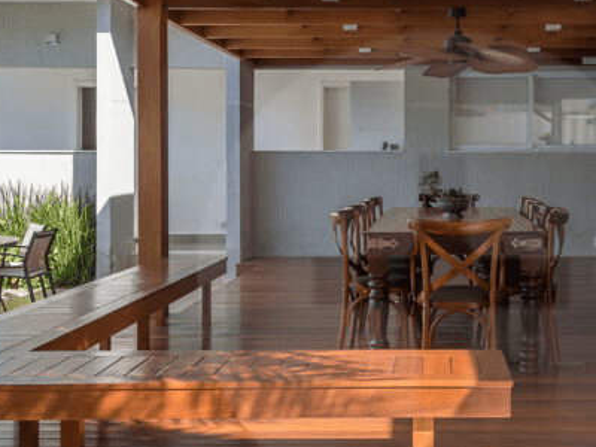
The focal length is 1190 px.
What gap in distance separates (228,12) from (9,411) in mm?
6495

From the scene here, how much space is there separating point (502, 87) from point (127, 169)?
4332 mm

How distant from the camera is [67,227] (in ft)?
45.5

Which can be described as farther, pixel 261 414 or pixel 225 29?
pixel 225 29

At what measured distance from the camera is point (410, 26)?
1044 centimetres

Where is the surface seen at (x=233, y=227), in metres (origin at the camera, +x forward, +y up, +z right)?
(13.34, -0.04, -0.70)

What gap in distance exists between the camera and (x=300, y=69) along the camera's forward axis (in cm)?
1369

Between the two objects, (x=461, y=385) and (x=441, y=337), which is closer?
(x=461, y=385)

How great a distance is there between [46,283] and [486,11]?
6.88 meters

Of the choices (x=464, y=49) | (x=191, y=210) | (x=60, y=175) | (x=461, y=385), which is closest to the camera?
(x=461, y=385)

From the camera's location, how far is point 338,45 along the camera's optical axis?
468 inches

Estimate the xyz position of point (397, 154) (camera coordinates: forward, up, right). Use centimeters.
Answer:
(1363, 79, 113)

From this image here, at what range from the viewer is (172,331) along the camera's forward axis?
775cm

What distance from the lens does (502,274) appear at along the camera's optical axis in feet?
19.8

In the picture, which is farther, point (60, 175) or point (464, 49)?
point (60, 175)

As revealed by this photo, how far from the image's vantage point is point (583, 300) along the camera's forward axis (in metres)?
9.14

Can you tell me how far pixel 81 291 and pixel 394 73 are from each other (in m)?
8.22

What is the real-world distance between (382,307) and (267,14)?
339 cm

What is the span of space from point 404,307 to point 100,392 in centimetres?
353

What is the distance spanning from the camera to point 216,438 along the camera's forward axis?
182 inches

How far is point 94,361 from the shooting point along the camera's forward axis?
3824 mm

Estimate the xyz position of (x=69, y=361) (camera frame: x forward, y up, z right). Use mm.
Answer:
(3805, -431, -707)

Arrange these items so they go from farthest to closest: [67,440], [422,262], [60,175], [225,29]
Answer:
[60,175]
[225,29]
[422,262]
[67,440]
